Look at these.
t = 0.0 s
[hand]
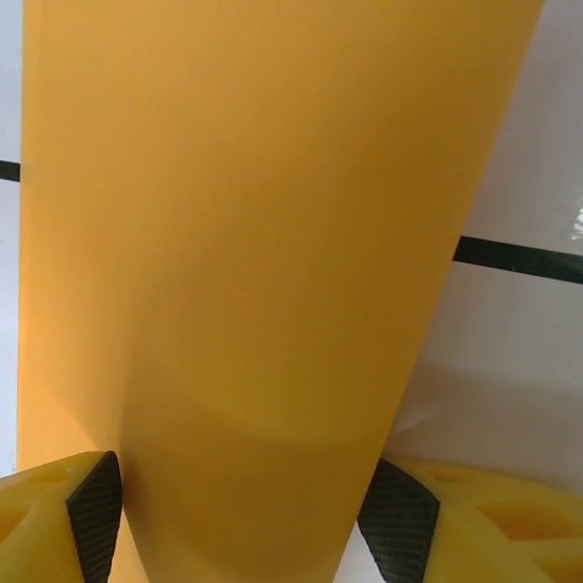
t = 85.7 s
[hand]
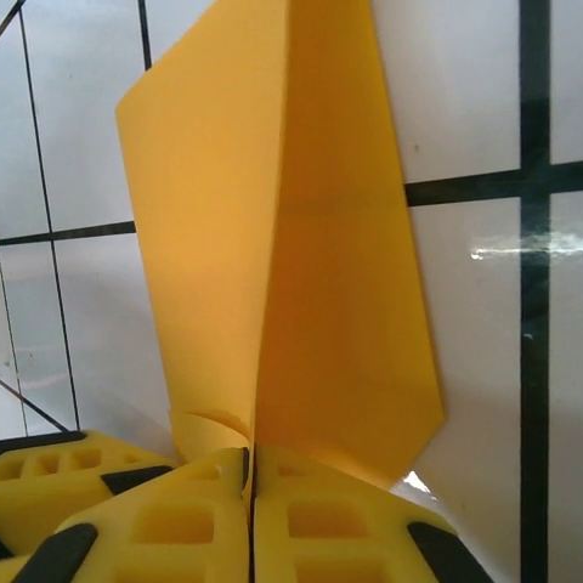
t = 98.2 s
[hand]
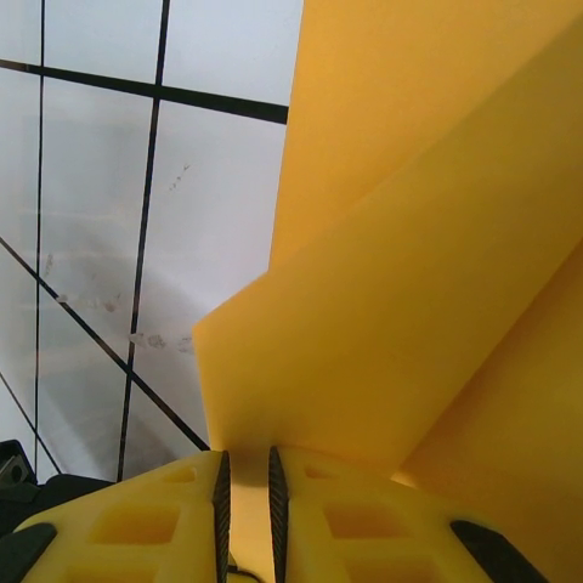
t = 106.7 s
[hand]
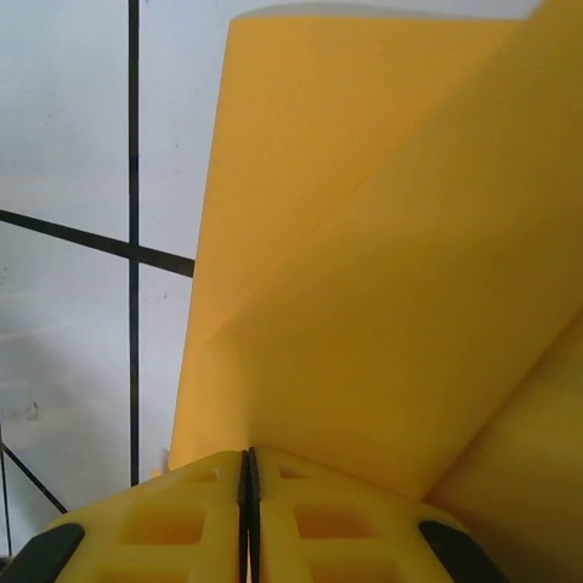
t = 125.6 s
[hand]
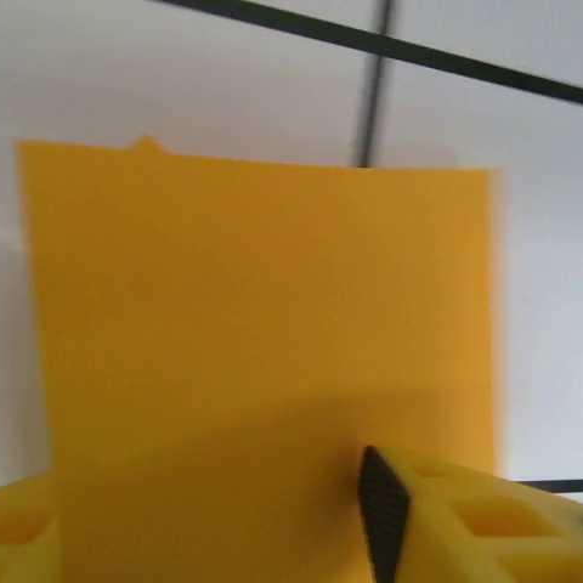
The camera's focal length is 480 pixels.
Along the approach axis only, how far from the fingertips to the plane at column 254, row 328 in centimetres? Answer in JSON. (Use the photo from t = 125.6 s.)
{"answer_cm": 1.6}
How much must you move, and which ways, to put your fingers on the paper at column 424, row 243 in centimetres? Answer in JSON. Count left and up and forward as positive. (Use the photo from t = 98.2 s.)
{"left_cm": -2.5, "up_cm": 4.8, "forward_cm": -0.2}
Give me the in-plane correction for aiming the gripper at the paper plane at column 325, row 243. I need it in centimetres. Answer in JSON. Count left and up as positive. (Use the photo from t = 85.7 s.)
{"left_cm": -1.4, "up_cm": 4.0}
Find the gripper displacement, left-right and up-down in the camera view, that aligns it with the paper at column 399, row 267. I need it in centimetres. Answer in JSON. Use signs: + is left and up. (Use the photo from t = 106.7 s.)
{"left_cm": -2.0, "up_cm": 4.6}
